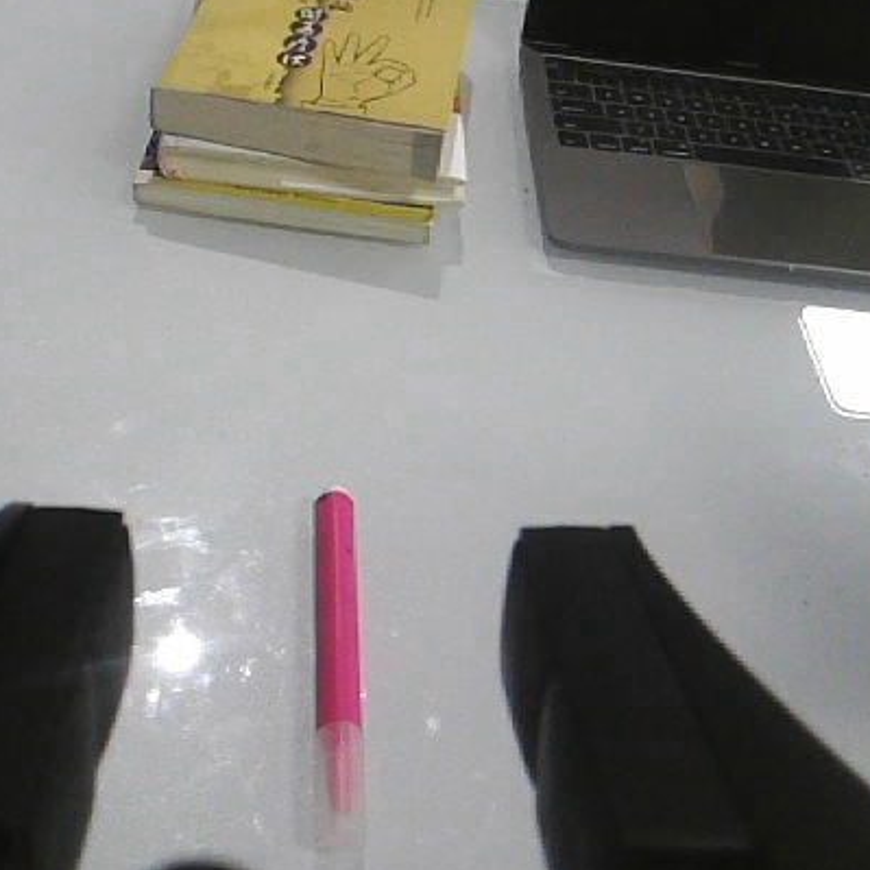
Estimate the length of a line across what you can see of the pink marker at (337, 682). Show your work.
Actual span ~ 12.4 cm
Endpoints: (333, 489), (341, 846)
Span in the image = sqrt((341 - 333)**2 + (846 - 489)**2) = 357 px
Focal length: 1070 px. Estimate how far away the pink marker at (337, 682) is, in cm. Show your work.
Depth = focal length * actual span / span in the image = 1070 * 12.4 / 357 = 37.2 cm
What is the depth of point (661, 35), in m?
0.695
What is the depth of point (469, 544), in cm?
41.9
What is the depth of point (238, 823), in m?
0.333
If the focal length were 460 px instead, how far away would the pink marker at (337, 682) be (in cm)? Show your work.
Depth = focal length * actual span / span in the image = 460 * 12.4 / 357 = 16.0 cm
